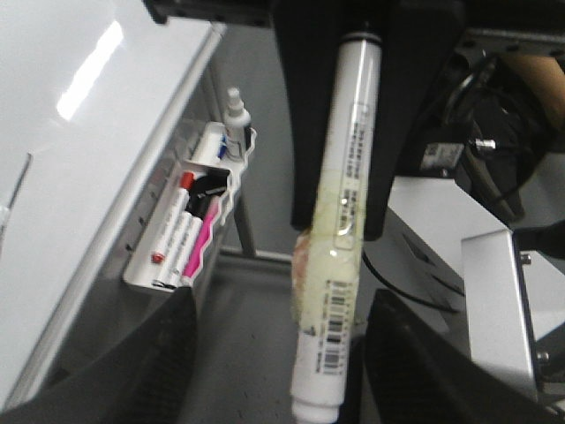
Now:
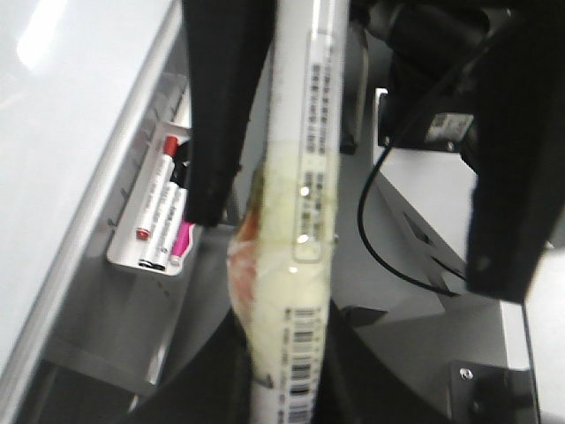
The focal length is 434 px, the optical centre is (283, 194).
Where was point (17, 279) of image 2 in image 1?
[44, 284]
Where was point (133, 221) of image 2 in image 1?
[149, 246]
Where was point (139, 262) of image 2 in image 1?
[153, 283]
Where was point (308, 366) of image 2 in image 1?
moved
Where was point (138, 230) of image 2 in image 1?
[153, 254]
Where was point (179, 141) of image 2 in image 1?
[195, 177]
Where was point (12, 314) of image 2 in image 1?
[38, 315]
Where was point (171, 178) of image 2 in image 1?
[186, 208]
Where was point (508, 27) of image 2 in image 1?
moved
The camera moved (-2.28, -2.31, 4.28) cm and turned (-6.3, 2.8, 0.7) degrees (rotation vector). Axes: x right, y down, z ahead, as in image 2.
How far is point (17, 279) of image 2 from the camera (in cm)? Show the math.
Match in image 1: (44, 284)
Lens distortion: small
Without the rotation = (44, 284) rotated by (6.3, -2.8, -0.7) degrees = (21, 240)
Disparity in y = 240 - 279 = -39 px
Pixels from centre = 240 - 194 = 46 px
Depth = (focal length * move down - pixels from centre * move ahead) / disparity = (434 * (-2.31) - 46 * 4.28) / (-39) = (-1002.54 - 196.88) / (-39) = -1199.42 / (-39) = 30.8 cm
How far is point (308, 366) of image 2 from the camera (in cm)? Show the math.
Match in image 1: it moved, so can't triangulate
Depth: about 8.4 cm
